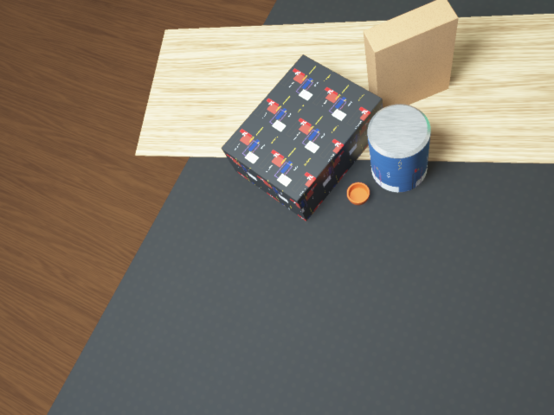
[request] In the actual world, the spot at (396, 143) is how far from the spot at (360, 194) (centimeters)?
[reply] 12.1
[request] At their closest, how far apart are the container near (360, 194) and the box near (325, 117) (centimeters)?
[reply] 2.0
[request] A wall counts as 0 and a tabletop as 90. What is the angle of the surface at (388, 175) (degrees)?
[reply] 0
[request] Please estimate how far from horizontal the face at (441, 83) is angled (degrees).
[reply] 90
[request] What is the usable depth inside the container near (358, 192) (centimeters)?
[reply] 1.1
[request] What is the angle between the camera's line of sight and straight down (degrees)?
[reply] 25
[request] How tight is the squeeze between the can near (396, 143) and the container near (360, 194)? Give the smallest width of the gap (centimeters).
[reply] 1.5
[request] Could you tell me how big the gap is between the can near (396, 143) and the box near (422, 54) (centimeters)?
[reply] 5.0
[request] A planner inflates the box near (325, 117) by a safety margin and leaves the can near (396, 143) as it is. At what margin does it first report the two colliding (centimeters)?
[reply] 1.9
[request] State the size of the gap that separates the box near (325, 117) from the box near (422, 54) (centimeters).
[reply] 0.9
